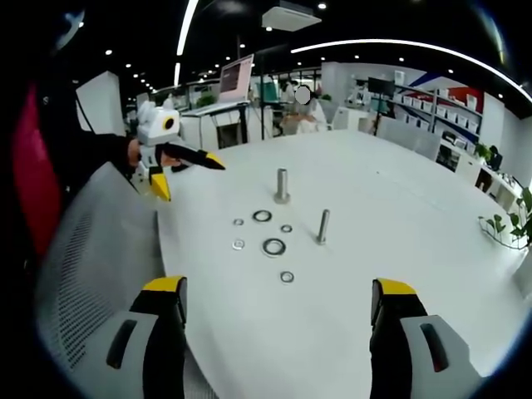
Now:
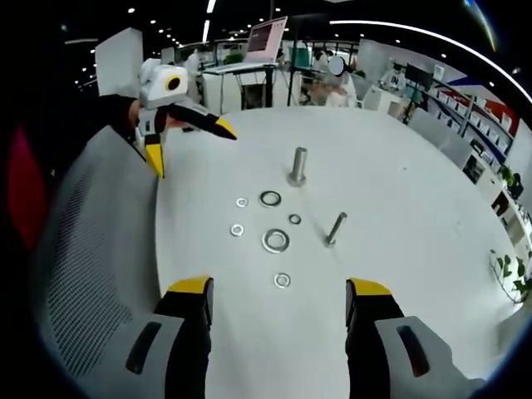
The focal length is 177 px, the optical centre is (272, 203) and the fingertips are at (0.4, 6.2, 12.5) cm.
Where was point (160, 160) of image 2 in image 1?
[166, 187]
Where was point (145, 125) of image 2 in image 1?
[148, 159]
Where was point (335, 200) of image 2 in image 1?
[319, 206]
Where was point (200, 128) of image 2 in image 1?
[193, 163]
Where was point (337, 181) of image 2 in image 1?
[317, 193]
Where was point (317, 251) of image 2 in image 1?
[312, 250]
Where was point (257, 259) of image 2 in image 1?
[260, 264]
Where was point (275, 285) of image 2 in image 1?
[281, 282]
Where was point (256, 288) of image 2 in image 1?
[265, 288]
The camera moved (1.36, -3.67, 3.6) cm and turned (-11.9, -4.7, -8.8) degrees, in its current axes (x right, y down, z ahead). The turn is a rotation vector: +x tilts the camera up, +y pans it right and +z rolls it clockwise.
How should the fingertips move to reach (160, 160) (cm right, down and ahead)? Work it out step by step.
Same point in image 1: (166, 187)
Lens distortion: too large to triangulate
Depth by eye ≈ 18.0 cm
Right of the camera ≈ -13.6 cm
Down from the camera ≈ -5.2 cm
From the fingertips = (right, down, depth) - fingertips = (-13.6, -5.2, 18.0) - (0.4, 6.2, 12.5) = (-14.0, -11.4, 5.5) cm
Between the fingers? no
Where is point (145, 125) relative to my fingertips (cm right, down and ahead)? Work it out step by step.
Same point in image 1: (148, 159)
Lens distortion: too large to triangulate
Depth by eye ≈ 18.7 cm
Right of the camera ≈ -18.2 cm
Down from the camera ≈ -11.3 cm
From the fingertips = (right, down, depth) - fingertips = (-18.2, -11.3, 18.7) - (0.4, 6.2, 12.5) = (-18.6, -17.5, 6.2) cm
Between the fingers? no
